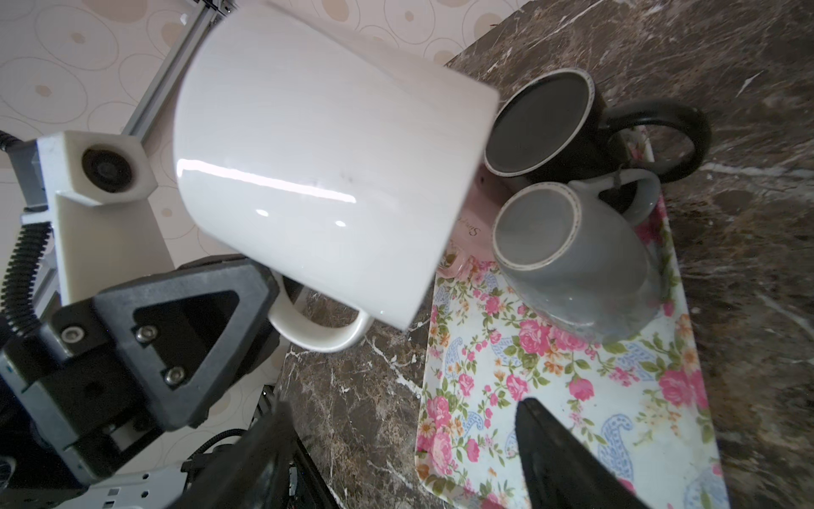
[request] Suppose someone pokes the floral tray at (623, 391) so it slides left in the picture; does it go away from the centre or toward the centre of the frame?
[reply] toward the centre
[request] Rotate the picture 90 degrees anticlockwise: which edge, top or bottom, is the black mug now closer to?
[reply] top
[request] For a grab at the centre of this view, which way would the grab be too far relative to the black mug, right or left?
[reply] left
[request] If the floral tray at (623, 391) were pushed directly toward the centre of the photo, which way would it move in the image, right or left?
[reply] left
